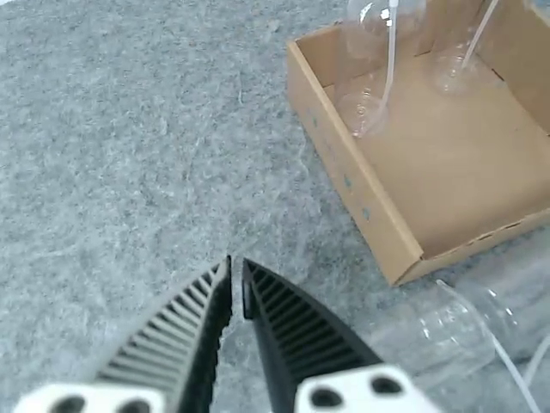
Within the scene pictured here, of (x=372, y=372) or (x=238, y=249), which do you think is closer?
(x=372, y=372)

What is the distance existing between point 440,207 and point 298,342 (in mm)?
206

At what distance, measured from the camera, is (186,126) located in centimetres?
30.0

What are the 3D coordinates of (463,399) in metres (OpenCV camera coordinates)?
(0.103, 0.103, 0.206)

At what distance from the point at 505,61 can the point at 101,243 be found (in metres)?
0.312

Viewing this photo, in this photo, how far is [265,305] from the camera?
0.350 feet

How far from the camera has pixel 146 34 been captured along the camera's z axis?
0.336m

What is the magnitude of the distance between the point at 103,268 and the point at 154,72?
0.162 metres

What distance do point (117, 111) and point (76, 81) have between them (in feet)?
0.159

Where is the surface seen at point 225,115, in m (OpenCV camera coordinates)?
(-0.032, -0.068, 0.302)

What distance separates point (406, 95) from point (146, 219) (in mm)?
210

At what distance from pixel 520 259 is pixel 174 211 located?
21.9 cm

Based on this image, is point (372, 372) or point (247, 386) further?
point (247, 386)

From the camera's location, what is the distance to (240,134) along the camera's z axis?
295 millimetres

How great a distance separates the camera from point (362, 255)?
0.257 metres

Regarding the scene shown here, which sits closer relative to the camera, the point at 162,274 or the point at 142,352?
the point at 142,352

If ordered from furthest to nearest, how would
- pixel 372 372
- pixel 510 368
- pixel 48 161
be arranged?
pixel 48 161 > pixel 510 368 > pixel 372 372

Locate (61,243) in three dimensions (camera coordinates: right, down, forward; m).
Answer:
(-0.140, 0.028, 0.268)

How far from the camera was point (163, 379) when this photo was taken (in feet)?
0.261

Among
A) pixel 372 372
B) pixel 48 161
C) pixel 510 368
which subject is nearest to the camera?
pixel 372 372

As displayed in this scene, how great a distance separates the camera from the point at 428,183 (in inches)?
10.64

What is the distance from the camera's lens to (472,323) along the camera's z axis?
0.215 meters

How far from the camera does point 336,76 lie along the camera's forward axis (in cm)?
28.7
